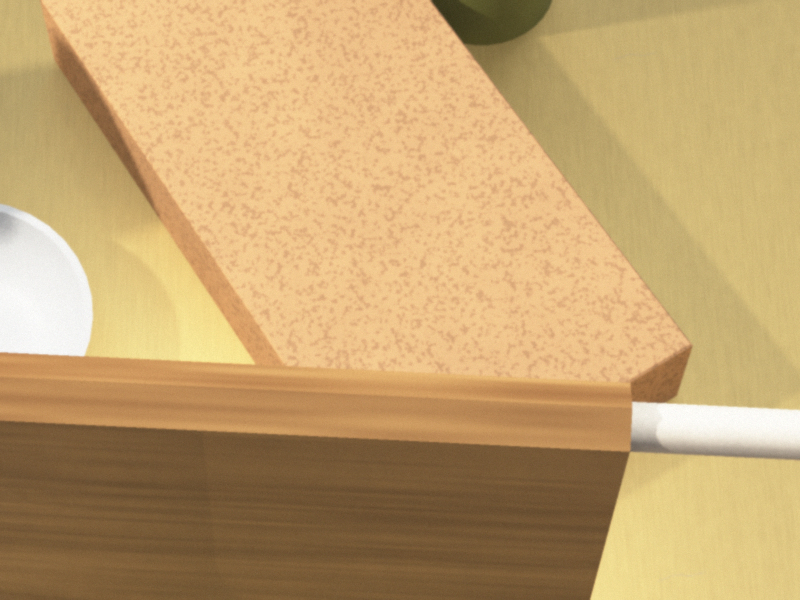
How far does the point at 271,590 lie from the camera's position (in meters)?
0.422

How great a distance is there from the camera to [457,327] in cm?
74.2

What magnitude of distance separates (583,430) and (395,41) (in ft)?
1.488

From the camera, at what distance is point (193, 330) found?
0.789 meters

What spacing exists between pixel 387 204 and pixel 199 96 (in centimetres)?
8.1

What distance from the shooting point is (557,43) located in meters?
0.846

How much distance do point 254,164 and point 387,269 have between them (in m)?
0.063

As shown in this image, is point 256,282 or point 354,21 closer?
point 256,282

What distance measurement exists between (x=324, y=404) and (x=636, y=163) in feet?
1.584

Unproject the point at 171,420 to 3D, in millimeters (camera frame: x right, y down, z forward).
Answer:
(-38, 20, 356)

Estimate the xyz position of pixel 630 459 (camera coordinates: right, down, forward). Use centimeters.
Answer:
(8.2, 5.7, 76.9)

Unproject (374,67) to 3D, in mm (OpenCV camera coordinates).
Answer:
(-9, -84, 788)

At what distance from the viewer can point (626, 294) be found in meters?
0.748

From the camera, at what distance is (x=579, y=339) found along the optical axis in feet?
2.430

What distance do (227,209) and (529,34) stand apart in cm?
15.8

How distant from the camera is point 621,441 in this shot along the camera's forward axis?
0.356 metres

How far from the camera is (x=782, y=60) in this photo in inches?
33.22

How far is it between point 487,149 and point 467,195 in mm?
20

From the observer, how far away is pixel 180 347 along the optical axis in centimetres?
78.6
